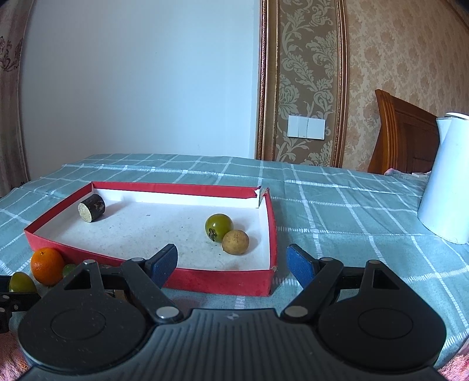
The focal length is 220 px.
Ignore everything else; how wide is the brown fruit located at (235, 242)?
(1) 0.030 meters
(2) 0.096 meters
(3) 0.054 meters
1

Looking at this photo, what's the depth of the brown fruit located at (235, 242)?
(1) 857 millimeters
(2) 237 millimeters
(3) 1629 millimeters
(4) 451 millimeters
2

